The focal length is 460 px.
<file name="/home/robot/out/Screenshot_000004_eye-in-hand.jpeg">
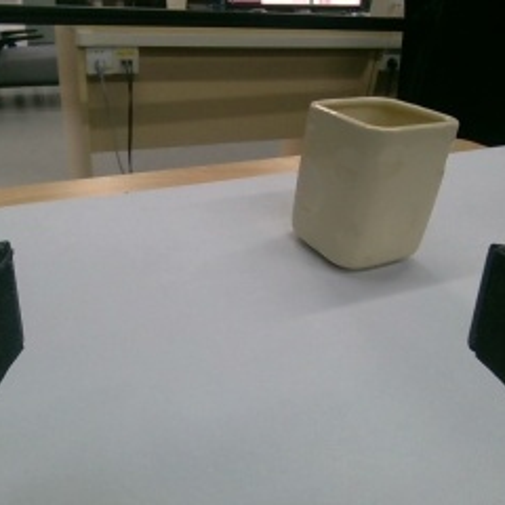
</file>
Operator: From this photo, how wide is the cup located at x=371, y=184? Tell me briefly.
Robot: Looks like 9.8 centimeters.
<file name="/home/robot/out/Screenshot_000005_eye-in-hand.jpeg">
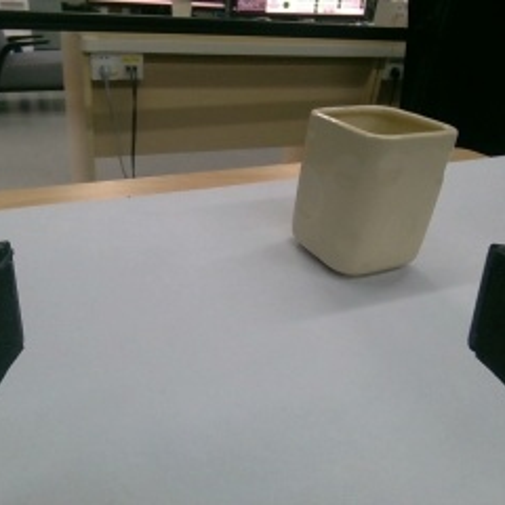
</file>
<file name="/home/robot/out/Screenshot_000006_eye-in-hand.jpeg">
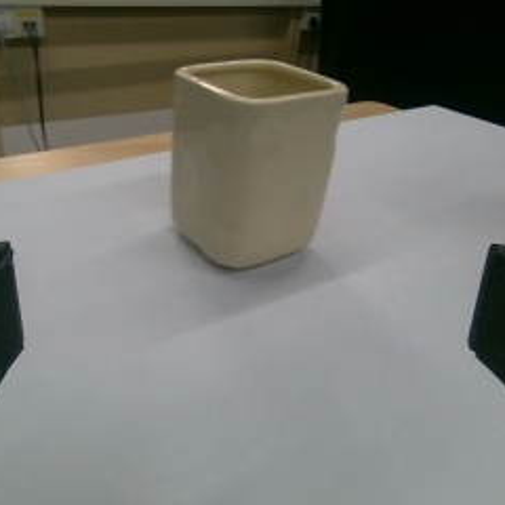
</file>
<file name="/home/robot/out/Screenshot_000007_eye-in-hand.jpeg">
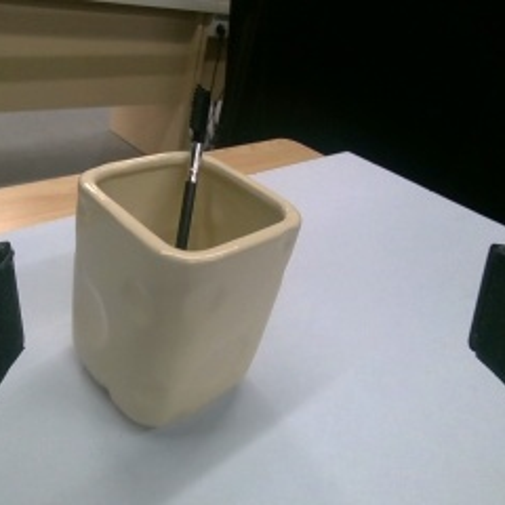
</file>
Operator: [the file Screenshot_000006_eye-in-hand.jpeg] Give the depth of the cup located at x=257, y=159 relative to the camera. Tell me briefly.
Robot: Somewhere near 24.0 centimeters.
